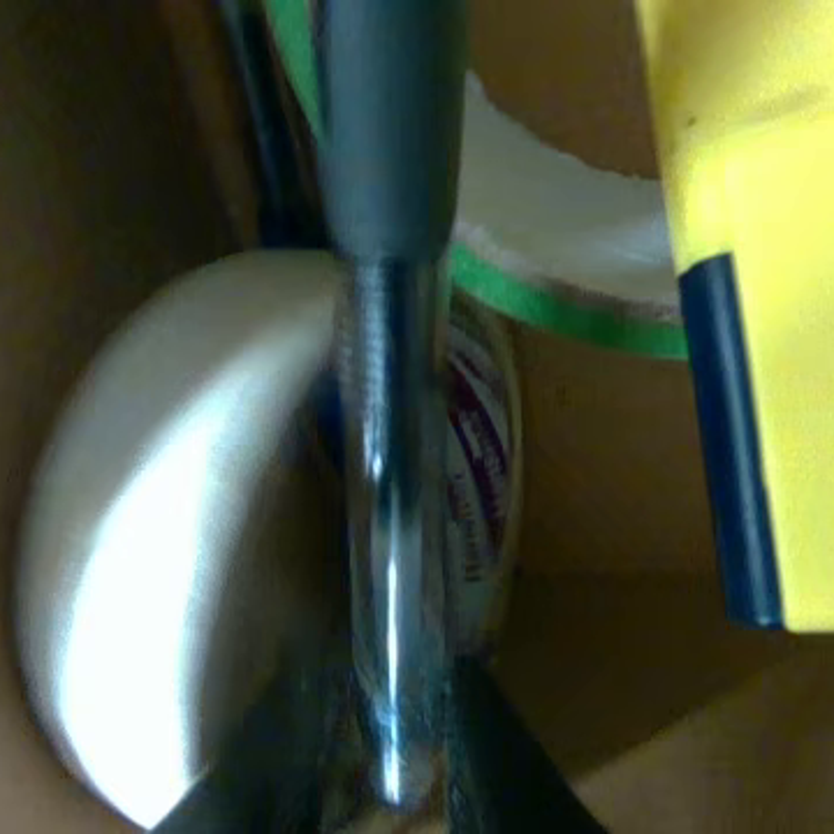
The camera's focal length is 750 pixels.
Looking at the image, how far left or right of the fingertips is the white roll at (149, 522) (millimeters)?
left by 26 mm
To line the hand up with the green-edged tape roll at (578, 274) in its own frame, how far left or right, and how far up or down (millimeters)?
right by 22 mm, up by 50 mm
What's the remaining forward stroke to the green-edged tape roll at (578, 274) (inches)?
0.5 in
